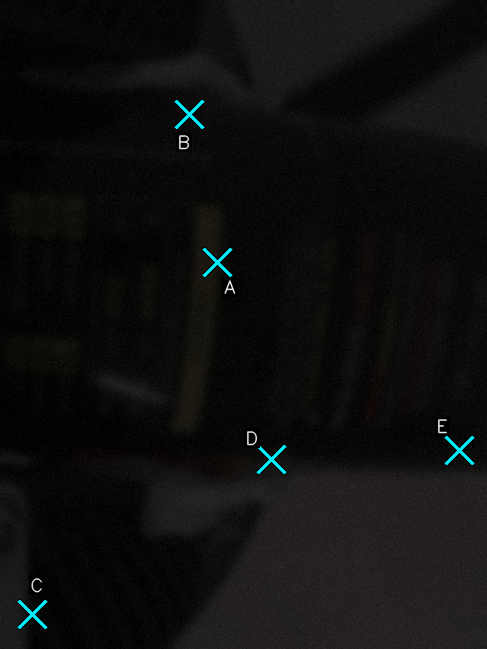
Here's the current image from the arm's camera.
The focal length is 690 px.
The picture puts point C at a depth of 7.2 centimetres.
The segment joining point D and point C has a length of 4.1 centimetres.
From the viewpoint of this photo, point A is 8.9 centimetres away.
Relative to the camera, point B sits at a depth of 9.4 centimetres.
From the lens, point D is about 10.2 centimetres away.
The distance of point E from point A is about 5.0 centimetres.
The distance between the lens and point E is 10.7 centimetres.
